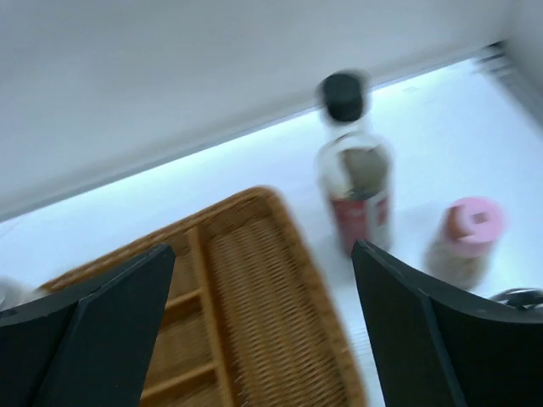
Input: side-to-side offset of the tray near 251,334 from fingertips
I need it in centimeters. Format: JSON Positive means right.
Output: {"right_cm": -2.0}
Input: Robot, how far forward along the gripper's axis is the tray near 251,334 from your fingertips? I need it in centimeters. Format: JSON
Output: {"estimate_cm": 5.7}
